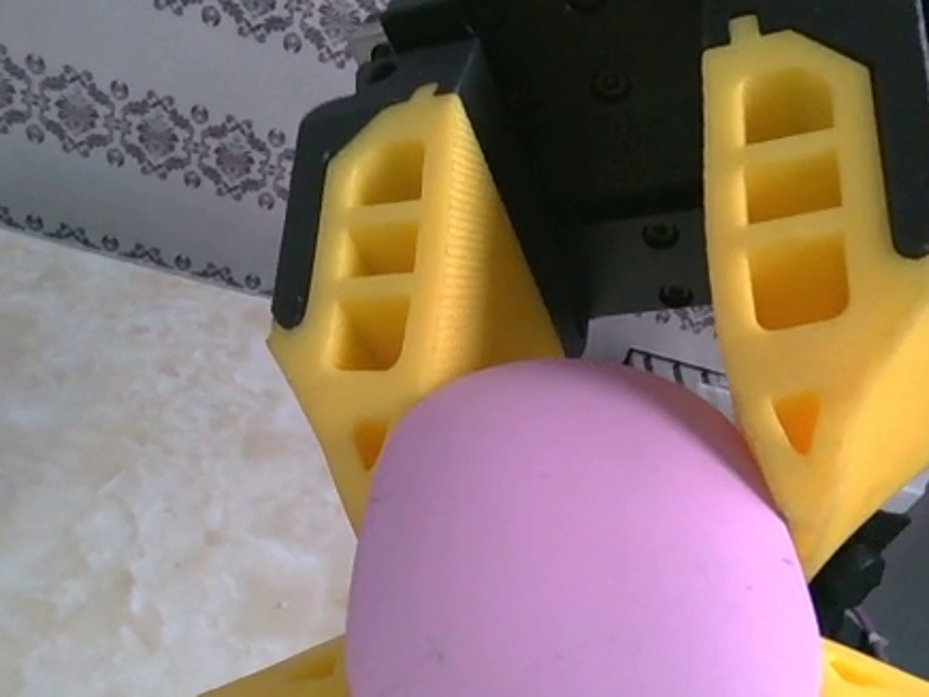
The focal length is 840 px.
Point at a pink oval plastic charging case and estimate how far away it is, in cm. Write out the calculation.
Pixel: (584, 638)
Endpoints: (348, 622), (815, 622)
Size in pixels = 815 − 348 = 467 px
True size ≈ 4.0 cm
Distance from the camera = focal length × true size ÷ size in pixels = 840 × 4.0 ÷ 467 = 7.2 cm
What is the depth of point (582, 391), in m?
0.091
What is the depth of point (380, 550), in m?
0.074
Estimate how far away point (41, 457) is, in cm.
46.5
